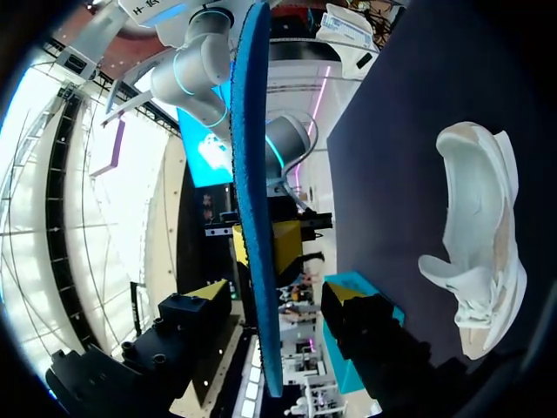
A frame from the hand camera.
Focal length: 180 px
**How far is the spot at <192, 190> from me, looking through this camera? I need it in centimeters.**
620.3 cm

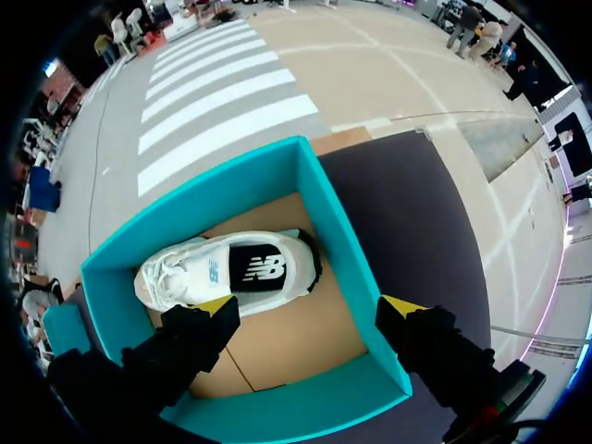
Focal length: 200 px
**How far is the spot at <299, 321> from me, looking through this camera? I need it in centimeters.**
26.7 cm

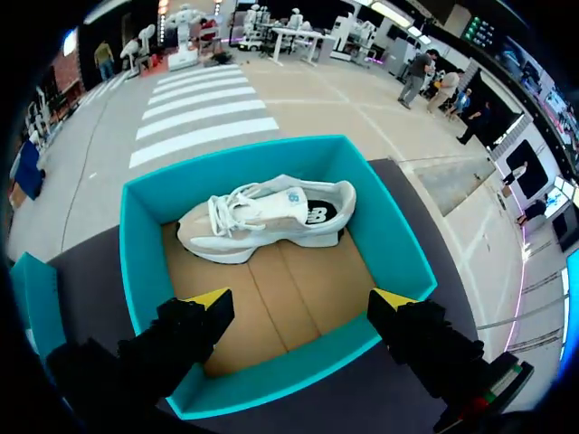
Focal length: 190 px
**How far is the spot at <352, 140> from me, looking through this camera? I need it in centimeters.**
185.3 cm

